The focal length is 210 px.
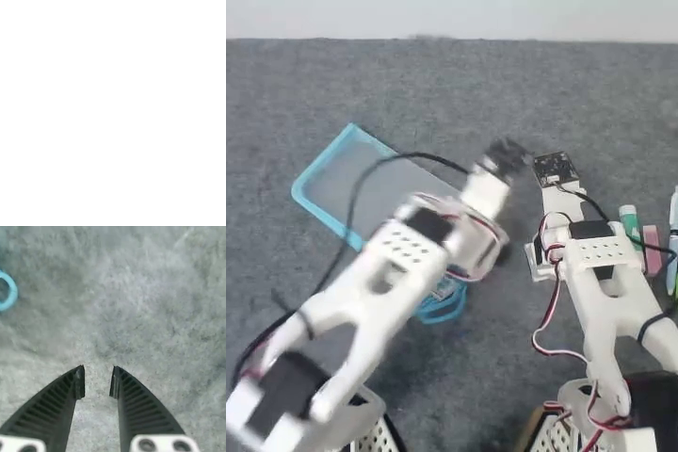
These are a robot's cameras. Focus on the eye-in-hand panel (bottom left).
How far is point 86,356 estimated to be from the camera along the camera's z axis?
0.459 feet

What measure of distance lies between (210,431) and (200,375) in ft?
0.14

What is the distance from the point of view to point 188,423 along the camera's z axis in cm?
15.2

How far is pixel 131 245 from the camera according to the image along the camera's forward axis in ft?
0.42

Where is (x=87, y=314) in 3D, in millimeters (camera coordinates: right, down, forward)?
(-16, -15, 134)

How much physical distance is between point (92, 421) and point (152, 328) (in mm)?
77

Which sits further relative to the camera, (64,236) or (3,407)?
(3,407)

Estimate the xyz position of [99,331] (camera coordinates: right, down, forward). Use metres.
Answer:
(-0.009, -0.005, 0.137)

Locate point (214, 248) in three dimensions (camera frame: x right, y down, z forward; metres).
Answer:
(0.060, -0.054, 0.130)

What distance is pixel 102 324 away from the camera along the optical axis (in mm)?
136

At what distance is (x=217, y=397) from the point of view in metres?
0.15

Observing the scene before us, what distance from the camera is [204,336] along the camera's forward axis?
141 millimetres

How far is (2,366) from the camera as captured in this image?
0.453 feet

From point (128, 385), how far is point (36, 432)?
0.168 feet

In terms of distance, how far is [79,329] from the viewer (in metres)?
0.14

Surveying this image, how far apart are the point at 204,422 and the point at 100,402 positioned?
0.07 meters

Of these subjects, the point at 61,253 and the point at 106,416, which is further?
the point at 106,416

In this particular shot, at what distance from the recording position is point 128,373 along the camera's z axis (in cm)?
12.3

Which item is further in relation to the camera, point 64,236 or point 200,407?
point 200,407

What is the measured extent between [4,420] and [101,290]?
0.370ft

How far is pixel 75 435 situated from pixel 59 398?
0.211 feet
